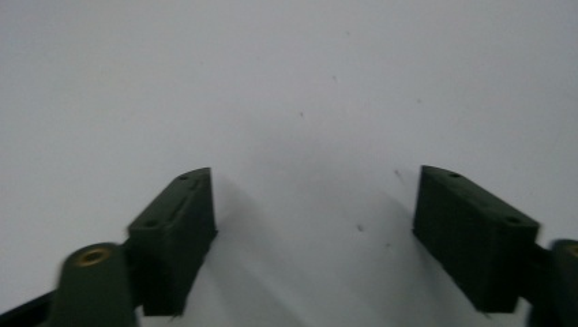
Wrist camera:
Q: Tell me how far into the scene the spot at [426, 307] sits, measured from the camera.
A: 105 mm
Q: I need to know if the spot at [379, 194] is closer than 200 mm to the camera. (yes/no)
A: Yes
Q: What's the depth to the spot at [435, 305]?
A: 106 mm
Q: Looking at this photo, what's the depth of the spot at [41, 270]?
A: 112 mm
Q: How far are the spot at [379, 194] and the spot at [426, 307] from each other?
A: 44 mm
